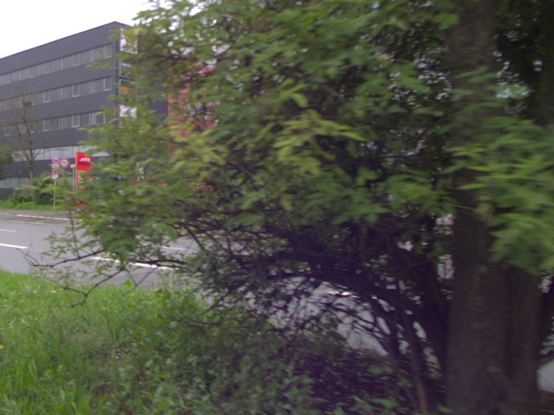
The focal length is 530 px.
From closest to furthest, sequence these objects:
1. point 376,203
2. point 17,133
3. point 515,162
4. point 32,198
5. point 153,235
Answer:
point 515,162
point 376,203
point 153,235
point 32,198
point 17,133

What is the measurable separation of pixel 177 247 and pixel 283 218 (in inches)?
359

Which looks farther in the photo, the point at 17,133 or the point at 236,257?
the point at 17,133

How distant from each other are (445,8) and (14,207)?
33918 mm

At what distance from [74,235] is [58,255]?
5639mm

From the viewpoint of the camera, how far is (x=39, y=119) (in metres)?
35.5

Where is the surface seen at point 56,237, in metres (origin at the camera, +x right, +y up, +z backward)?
(-6.66, -0.90, -15.32)

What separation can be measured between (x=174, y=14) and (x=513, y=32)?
2.78 metres

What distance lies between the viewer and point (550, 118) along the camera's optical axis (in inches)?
71.6

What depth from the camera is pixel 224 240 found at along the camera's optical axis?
1566 cm

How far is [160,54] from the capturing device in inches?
107

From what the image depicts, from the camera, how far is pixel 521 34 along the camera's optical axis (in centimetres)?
377

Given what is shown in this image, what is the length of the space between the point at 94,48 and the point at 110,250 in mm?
10250

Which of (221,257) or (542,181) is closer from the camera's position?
(542,181)

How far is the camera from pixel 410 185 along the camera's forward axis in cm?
202

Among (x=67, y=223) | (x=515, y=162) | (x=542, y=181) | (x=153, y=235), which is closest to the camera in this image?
(x=542, y=181)

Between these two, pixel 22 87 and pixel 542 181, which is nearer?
pixel 542 181

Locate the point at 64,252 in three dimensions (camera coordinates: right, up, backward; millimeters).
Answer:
(-4734, -1010, -11313)

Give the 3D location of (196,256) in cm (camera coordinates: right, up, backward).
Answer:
(-180, -105, -1165)

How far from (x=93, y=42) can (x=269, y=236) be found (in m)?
14.3

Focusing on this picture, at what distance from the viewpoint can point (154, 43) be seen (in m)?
2.72

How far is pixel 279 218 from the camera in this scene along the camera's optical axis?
2161 cm

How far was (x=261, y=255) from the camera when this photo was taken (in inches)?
485
